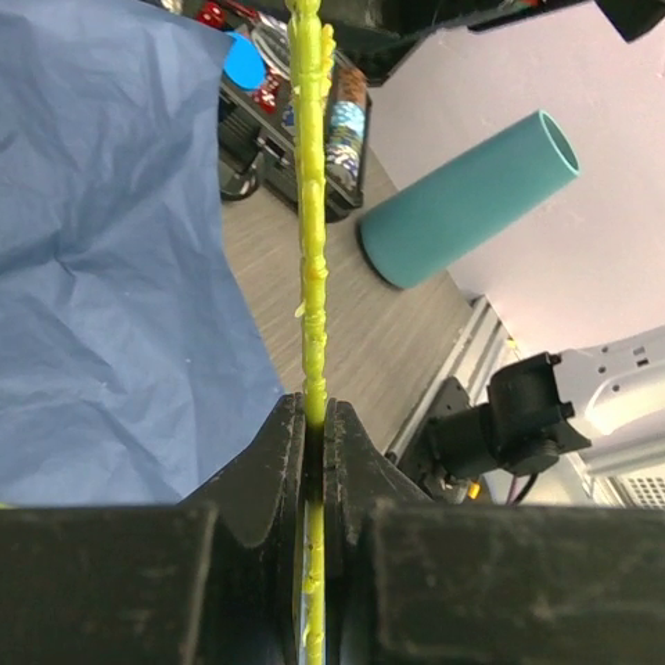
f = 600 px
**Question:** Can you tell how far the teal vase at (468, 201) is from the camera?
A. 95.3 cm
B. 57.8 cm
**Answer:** B

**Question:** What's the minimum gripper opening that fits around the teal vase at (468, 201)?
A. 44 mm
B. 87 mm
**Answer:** B

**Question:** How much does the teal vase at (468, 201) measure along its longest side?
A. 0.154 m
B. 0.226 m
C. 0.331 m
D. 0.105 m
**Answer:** B

